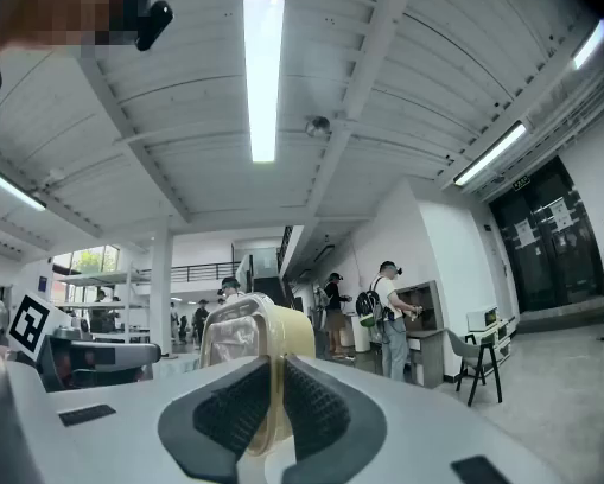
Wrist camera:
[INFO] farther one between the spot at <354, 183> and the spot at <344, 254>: the spot at <344, 254>
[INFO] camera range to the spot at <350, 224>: 414 centimetres
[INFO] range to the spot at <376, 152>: 227 centimetres
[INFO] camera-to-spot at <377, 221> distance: 342 centimetres
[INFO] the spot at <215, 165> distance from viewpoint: 204 centimetres
